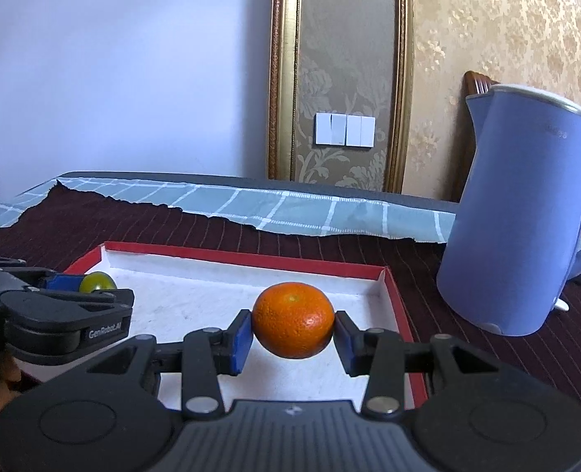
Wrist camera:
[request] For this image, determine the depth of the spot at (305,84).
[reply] 777 millimeters.
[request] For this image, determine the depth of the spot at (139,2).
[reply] 694 millimeters.
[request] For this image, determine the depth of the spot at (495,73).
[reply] 808 millimeters.
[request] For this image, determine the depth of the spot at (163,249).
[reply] 309 millimeters.
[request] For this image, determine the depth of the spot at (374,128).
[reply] 835 millimeters.
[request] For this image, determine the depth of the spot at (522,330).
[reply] 234 millimeters.
